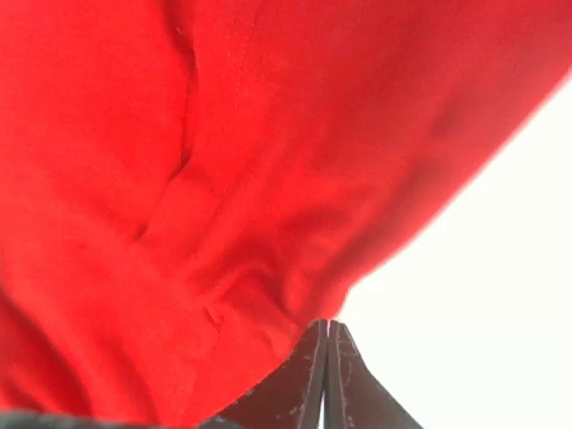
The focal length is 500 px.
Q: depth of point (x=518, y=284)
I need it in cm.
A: approx. 23 cm
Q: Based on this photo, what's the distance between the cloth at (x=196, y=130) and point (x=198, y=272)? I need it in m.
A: approx. 0.07 m
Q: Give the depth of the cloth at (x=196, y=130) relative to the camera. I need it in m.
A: approx. 0.21 m
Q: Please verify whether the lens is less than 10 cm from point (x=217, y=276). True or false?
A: false
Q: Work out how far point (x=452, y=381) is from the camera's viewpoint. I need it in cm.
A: approx. 26 cm
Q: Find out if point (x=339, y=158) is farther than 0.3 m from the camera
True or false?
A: false
